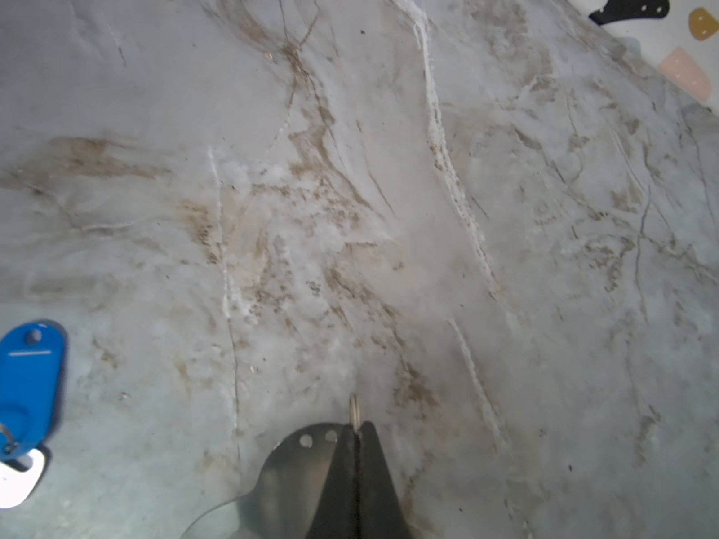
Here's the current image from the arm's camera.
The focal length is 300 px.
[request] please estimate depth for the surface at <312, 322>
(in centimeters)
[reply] 15.5 centimeters
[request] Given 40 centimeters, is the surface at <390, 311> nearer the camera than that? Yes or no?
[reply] yes
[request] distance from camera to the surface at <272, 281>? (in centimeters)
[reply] 15.6 centimeters
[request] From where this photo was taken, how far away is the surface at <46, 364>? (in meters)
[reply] 0.127 meters
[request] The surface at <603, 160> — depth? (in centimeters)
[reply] 22.3 centimeters
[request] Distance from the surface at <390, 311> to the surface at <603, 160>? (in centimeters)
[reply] 19.7 centimeters
